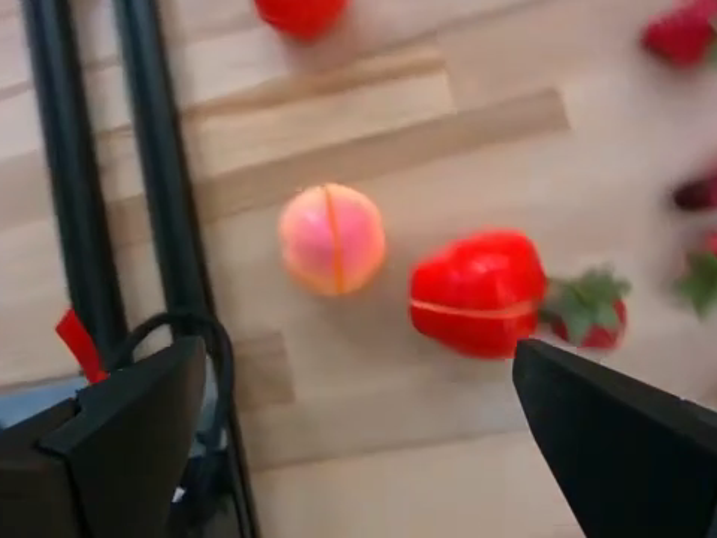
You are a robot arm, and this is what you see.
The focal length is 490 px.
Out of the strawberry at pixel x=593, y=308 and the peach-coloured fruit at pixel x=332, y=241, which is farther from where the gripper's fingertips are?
strawberry

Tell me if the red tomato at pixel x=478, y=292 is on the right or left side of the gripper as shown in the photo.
right

